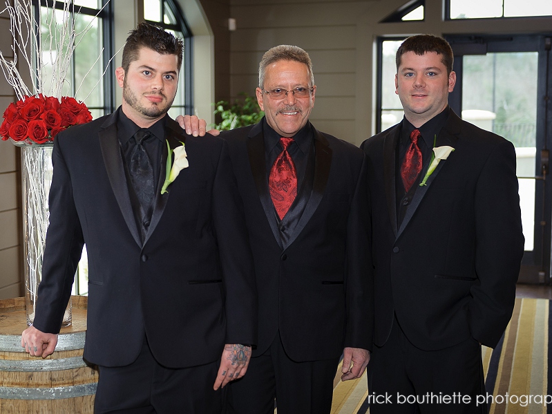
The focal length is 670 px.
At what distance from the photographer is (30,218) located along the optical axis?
2.28m

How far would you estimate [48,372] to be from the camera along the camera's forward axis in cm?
194

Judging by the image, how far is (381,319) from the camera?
2.19 m

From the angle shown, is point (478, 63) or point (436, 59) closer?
point (436, 59)

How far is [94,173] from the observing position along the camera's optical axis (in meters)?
1.84

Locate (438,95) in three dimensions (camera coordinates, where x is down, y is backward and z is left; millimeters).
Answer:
(-365, -2192, -529)

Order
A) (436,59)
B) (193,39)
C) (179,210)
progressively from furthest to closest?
(193,39) > (436,59) > (179,210)

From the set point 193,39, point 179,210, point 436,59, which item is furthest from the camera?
point 193,39

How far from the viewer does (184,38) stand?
20.4ft

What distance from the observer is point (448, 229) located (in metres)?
2.12

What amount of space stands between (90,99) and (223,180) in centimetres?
330

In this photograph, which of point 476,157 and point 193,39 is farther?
point 193,39

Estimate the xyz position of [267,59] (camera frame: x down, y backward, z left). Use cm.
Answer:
(-48, -217, 3)

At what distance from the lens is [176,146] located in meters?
1.89

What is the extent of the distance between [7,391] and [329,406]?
0.99m

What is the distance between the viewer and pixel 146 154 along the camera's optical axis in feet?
6.19

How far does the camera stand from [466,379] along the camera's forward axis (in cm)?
210

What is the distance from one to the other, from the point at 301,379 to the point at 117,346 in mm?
600

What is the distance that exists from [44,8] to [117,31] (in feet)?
2.65

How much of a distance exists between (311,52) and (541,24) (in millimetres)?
2088

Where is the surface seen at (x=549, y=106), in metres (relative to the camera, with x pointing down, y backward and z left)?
(-0.94, -6.31, -2.56)

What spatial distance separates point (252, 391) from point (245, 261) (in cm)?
44

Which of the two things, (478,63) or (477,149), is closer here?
(477,149)
